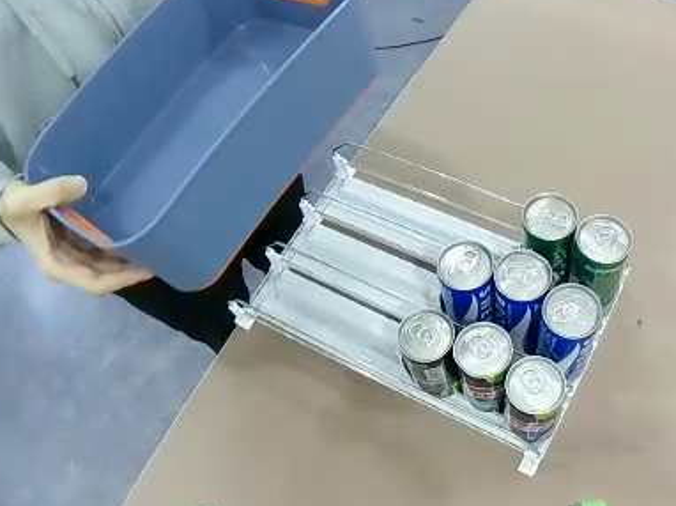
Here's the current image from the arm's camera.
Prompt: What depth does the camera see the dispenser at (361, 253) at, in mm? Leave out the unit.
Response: 745

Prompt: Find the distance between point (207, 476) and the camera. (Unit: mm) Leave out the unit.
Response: 661

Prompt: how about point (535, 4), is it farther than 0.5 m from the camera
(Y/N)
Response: Y

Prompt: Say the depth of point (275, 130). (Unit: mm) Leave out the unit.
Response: 497

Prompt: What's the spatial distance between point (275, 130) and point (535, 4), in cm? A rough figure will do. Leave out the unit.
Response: 61

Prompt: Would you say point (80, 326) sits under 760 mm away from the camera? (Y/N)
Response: N

